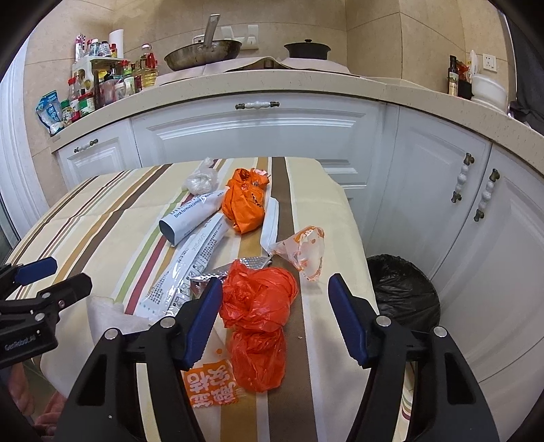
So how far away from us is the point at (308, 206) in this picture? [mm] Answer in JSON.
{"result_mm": 286}

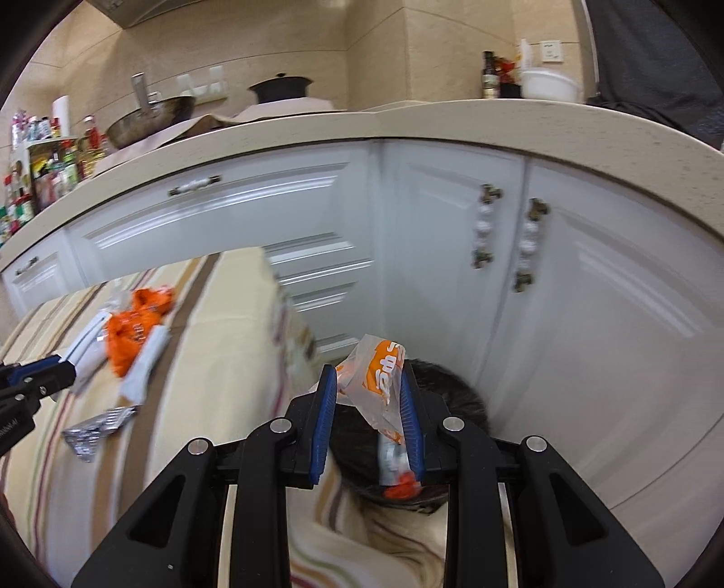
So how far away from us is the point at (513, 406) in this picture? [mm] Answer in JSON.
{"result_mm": 375}

